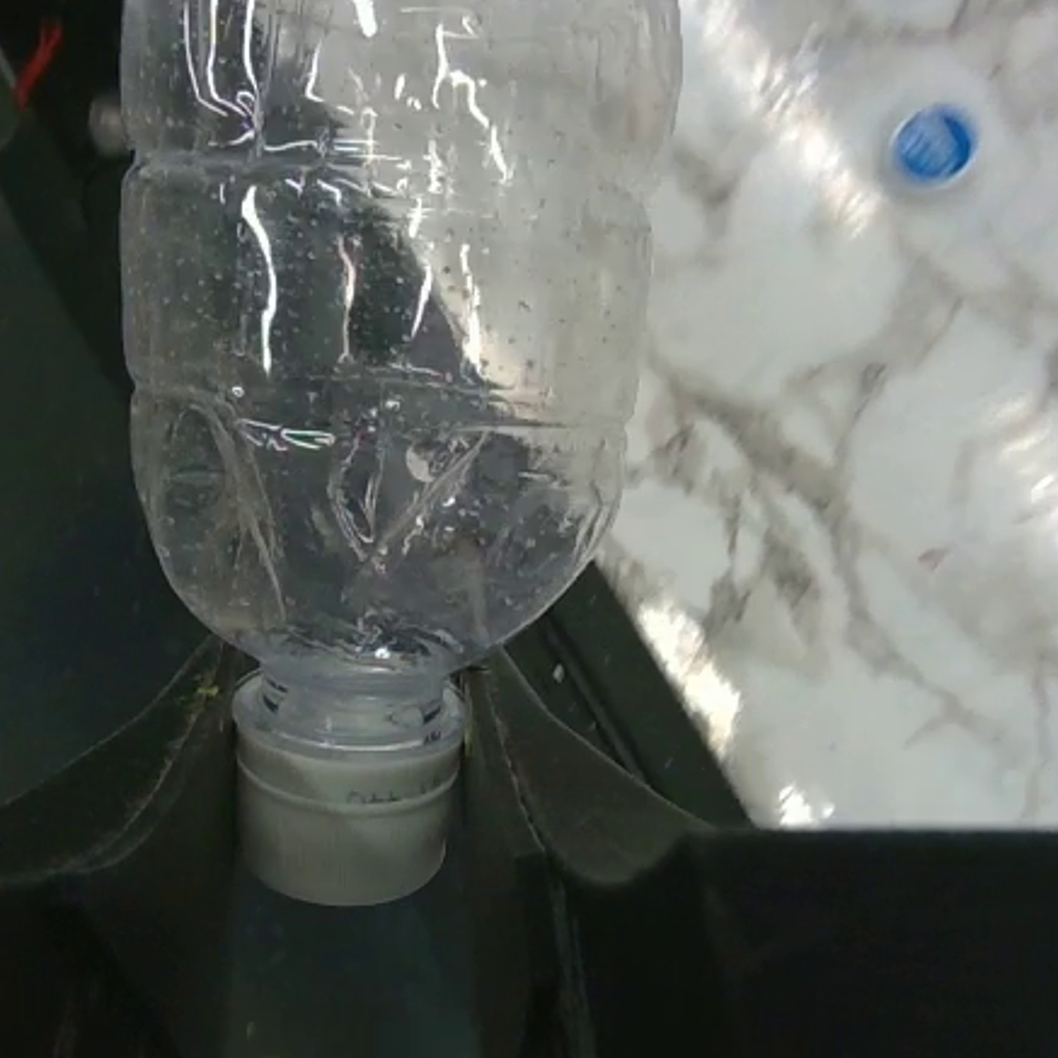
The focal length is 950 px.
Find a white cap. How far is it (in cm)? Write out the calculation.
Location: (340, 831)
Endpoints: (239, 808), (449, 822)
Apparent size = √((449 − 239)² + (822 − 808)²) = 210 px
True size ≈ 2.5 cm
Depth = focal length × true size / apparent size = 950 × 2.5 / 210 = 11.3 cm
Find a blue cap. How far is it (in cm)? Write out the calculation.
Location: (933, 144)
Endpoints: (907, 118), (962, 173)
Apparent size = √((962 − 907)² + (173 − 118)²) = 78 px
True size ≈ 2.7 cm
Depth = focal length × true size / apparent size = 950 × 2.7 / 78 = 32.9 cm
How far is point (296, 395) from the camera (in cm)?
9.3
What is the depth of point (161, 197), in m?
0.096
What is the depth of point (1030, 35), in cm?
31.6
